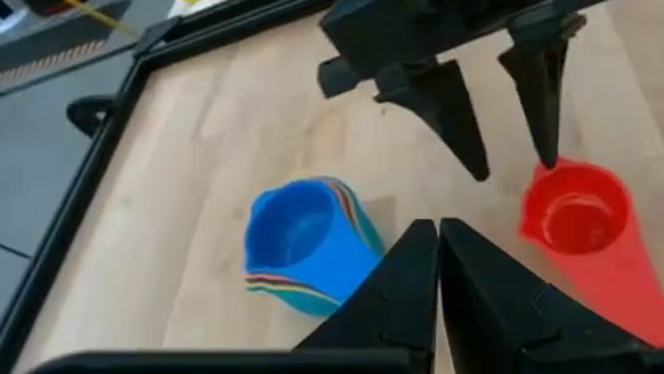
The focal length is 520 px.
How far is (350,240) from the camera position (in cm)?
30.7

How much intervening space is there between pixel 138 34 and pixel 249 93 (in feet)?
9.270

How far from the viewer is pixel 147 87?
0.690 metres

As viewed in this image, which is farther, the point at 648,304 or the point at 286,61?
the point at 286,61

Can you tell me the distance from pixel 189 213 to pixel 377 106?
0.658 feet

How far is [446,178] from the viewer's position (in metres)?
0.383

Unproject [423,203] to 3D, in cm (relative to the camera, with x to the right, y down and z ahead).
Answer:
(6.9, 1.2, 37.9)

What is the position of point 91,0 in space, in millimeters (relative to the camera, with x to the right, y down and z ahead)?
(-1699, -1333, 3826)

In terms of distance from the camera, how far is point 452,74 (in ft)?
0.975

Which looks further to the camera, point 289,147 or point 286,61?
point 286,61

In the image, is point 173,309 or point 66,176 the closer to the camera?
point 173,309

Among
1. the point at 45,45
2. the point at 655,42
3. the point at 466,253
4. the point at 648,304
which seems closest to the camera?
the point at 466,253

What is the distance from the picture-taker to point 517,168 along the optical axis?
1.170 ft

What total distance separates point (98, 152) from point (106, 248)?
142 millimetres

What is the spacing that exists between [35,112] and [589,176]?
3311mm

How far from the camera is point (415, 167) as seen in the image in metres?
0.403

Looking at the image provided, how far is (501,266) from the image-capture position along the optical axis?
7.8cm

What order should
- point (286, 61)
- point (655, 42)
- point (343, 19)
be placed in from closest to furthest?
point (343, 19) < point (655, 42) < point (286, 61)

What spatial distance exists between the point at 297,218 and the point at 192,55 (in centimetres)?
40.4

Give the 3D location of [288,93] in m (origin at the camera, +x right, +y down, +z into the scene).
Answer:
(-0.044, -0.097, 0.540)

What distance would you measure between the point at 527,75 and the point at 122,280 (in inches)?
15.65

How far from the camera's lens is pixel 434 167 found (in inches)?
15.51

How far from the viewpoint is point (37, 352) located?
19.08 inches
